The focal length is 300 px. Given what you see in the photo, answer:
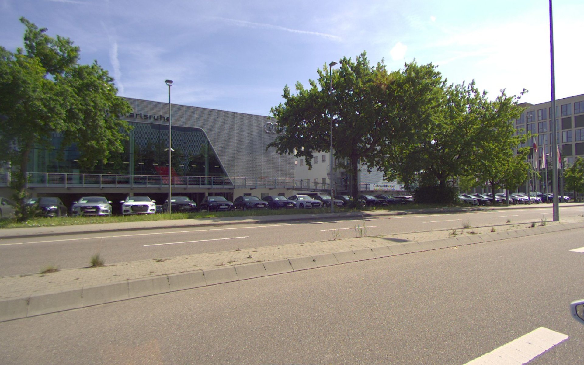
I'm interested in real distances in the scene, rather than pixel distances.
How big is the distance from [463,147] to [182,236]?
980 inches

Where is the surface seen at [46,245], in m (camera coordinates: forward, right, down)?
(8.31, -6.86, 1.62)

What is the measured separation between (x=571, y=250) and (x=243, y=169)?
113 feet

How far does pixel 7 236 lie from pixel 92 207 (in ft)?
23.3

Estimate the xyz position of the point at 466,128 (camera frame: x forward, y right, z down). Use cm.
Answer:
(2878, 1655, -523)

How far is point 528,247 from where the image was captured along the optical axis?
23.7ft

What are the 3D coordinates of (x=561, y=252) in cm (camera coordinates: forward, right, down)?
(682, 607, 148)

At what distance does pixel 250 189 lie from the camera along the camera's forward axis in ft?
129

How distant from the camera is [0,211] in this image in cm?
1336

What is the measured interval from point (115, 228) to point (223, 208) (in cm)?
755

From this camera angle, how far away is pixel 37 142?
15.5m

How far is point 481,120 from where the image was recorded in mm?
26534

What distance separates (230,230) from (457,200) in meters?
27.0

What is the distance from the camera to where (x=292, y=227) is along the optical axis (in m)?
11.9

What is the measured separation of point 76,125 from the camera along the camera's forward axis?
14.0 metres

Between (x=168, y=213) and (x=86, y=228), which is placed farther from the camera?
(x=168, y=213)

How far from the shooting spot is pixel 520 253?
6576 mm

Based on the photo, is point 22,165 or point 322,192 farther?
point 322,192

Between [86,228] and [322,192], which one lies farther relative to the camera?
[322,192]

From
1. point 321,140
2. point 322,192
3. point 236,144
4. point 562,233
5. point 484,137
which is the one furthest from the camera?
point 322,192

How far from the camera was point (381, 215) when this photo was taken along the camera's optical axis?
1743 centimetres

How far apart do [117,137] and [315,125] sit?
41.0 ft

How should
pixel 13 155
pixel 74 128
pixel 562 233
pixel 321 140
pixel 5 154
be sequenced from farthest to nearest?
pixel 321 140 → pixel 74 128 → pixel 13 155 → pixel 5 154 → pixel 562 233
